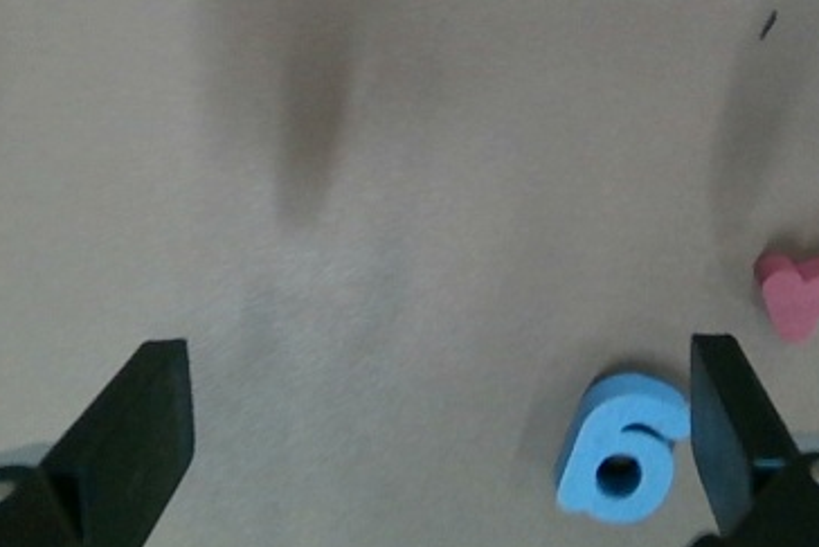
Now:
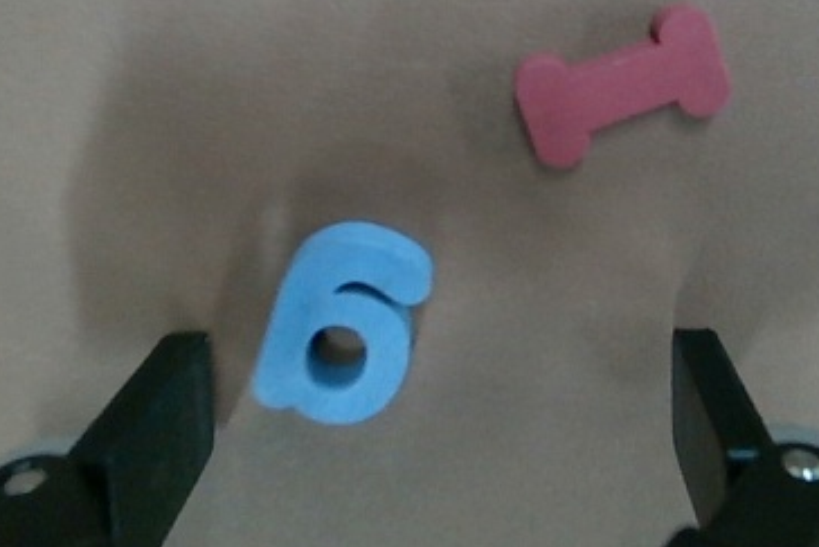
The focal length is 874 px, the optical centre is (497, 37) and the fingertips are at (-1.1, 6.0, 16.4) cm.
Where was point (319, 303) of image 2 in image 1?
[609, 438]
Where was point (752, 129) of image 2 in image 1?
out of view
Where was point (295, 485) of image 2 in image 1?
out of view
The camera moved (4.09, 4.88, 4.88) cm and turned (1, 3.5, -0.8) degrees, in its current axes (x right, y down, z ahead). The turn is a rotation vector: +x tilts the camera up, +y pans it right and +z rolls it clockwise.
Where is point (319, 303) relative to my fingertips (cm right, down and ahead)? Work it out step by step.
In image 1: (609, 438)
Lens distortion: small
Corrected for the turn = (609, 438) rotated by (-1, -3.5, 0.8) degrees = (550, 455)
Shift in x = 550 − 319 = 231 px
Pixels from centre = 550 − 497 = 53 px
Depth = (focal length × move right − pixels from centre × move ahead) / shift = (874 × 4.09 − 53 × 4.88) / 231 = (3574.66 − 258.64) / 231 = 3316.02 / 231 = 14.4 cm
Right of the camera = (x − centre x) × depth / focal length = (319 − 497) × 14.4 / 874 = -2.9 cm
Down from the camera = (y − centre y) × depth / focal length = (303 − 37) × 14.4 / 874 = 4.4 cm
Offset = (right, down, depth) − fingertips = (-2.9, 4.4, 14.4) − (-1.1, 6.0, 16.4) = (-1.8, -1.6, -2.0) cm
Is that point where the fingertips would close? no
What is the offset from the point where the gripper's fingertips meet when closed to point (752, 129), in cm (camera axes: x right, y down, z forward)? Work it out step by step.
In image 1: out of view, so can't triangulate
Depth by eye ≈ 14.6 cm
Right of the camera = (x − centre x) × depth / focal length = (752 − 497) × 14.6 / 874 = 4.3 cm
Down from the camera = (y − centre y) × depth / focal length = (129 − 37) × 14.6 / 874 = 1.5 cm
Offset = (right, down, depth) − fingertips = (4.3, 1.5, 14.6) − (-1.1, 6.0, 16.4) = (5.4, -4.5, -1.8) cm
Is that point where the fingertips would close? no
